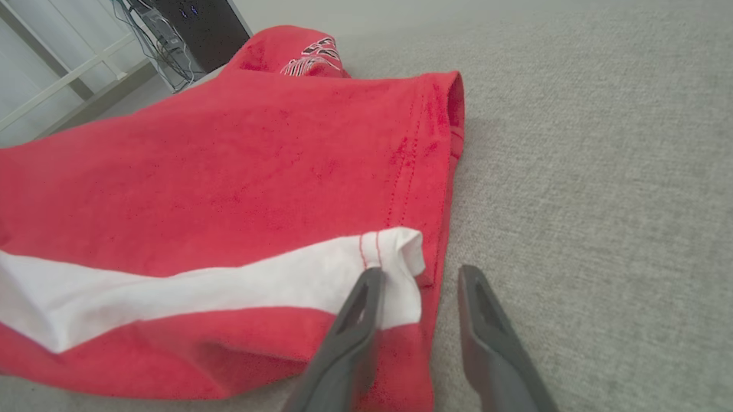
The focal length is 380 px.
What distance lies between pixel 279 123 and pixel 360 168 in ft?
0.152

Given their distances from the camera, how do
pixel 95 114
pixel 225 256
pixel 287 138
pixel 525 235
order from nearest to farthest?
pixel 525 235 → pixel 225 256 → pixel 287 138 → pixel 95 114

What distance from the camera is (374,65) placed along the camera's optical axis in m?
0.289

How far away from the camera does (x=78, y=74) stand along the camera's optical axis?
7.696ft

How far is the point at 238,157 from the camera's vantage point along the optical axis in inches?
6.58

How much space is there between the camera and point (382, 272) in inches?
3.88

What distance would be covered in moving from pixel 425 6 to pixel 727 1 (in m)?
0.562

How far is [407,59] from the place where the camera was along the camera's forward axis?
274mm

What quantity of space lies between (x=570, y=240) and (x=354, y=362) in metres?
0.078

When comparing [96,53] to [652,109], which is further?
[96,53]

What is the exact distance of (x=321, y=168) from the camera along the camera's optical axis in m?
0.153

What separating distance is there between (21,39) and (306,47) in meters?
2.734

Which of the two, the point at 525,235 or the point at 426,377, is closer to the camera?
the point at 426,377

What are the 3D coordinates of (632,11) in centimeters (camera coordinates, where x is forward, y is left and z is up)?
(20.6, -15.0, 11.1)

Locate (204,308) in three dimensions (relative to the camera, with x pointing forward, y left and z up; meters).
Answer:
(0.117, 0.048, -0.031)

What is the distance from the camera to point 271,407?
0.113 m

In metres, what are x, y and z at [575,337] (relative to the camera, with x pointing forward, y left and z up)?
(0.088, -0.053, -0.033)

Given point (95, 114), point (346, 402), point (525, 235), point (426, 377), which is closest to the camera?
point (346, 402)

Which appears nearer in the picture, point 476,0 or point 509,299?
point 509,299

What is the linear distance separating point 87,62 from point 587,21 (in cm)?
282.9

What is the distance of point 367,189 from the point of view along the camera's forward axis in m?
0.140

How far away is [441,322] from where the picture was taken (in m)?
0.108

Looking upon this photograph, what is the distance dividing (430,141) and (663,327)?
0.096m
